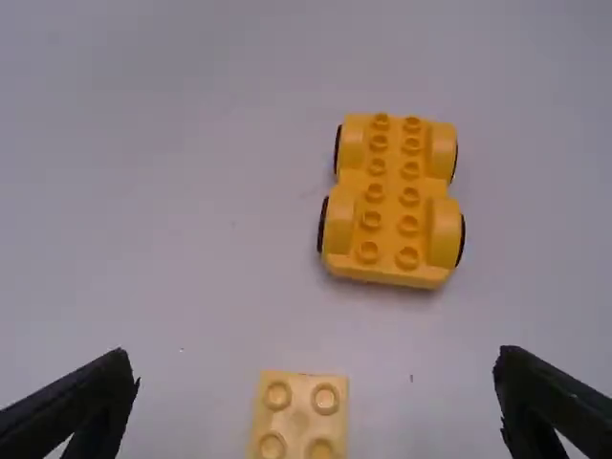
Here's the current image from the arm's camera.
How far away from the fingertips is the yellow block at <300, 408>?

Looks like 0.041 m.

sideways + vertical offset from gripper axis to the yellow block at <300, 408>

Move 0.005 m left and 0.037 m down.

